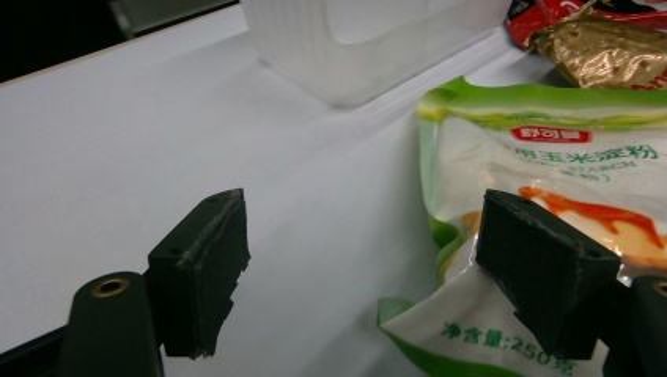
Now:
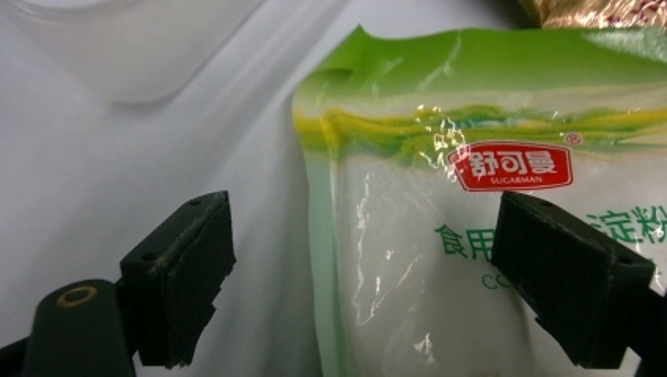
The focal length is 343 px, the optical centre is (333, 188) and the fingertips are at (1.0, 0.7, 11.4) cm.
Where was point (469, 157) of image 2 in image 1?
[521, 129]
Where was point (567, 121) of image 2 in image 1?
[593, 121]
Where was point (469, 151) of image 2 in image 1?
[521, 127]
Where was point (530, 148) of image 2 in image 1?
[564, 129]
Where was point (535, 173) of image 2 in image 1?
[565, 138]
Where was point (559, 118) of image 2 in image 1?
[588, 119]
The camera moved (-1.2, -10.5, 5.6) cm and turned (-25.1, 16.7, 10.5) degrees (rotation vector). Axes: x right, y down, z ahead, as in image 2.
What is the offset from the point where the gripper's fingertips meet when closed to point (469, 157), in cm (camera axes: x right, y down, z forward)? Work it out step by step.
Match in image 1: (521, 129)
Lens distortion: small
With the camera's turn undone = (521, 129) rotated by (25.1, -16.7, -10.5) degrees = (401, -63)
Parallax in y = -63 - 157 = -220 px
Pixels from centre = -63 - 188 = -251 px
Depth = (focal length · move down - pixels from centre · move ahead) / parallax = (343 · (-10.5) - (-251) · 5.6) / (-220) = (-3601.5 - (-1405.6)) / (-220) = -2195.9 / (-220) = 10.0 cm
Right of the camera = (x - centre x) · depth / focal length = (469 - 333) · 10.0 / 343 = 4.0 cm
Down from the camera = (y - centre y) · depth / focal length = (157 - 188) · 10.0 / 343 = -0.9 cm
Offset = (right, down, depth) - fingertips = (4.0, -0.9, 10.0) - (1.0, 0.7, 11.4) = (3.0, -1.6, -1.4) cm
Between the fingers? no
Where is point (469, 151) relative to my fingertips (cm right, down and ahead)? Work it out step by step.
Match in image 1: (521, 127)
Lens distortion: small
With the camera's turn undone = (521, 127) rotated by (25.1, -16.7, -10.5) degrees = (401, -65)
Parallax in y = -65 - 151 = -216 px
Pixels from centre = -65 - 188 = -253 px
Depth = (focal length · move down - pixels from centre · move ahead) / parallax = (343 · (-10.5) - (-253) · 5.6) / (-216) = (-3601.5 - (-1416.8)) / (-216) = -2184.7 / (-216) = 10.1 cm
Right of the camera = (x - centre x) · depth / focal length = (469 - 333) · 10.1 / 343 = 4.0 cm
Down from the camera = (y - centre y) · depth / focal length = (151 - 188) · 10.1 / 343 = -1.1 cm
Offset = (right, down, depth) - fingertips = (4.0, -1.1, 10.1) - (1.0, 0.7, 11.4) = (3.0, -1.8, -1.3) cm
Between the fingers? no
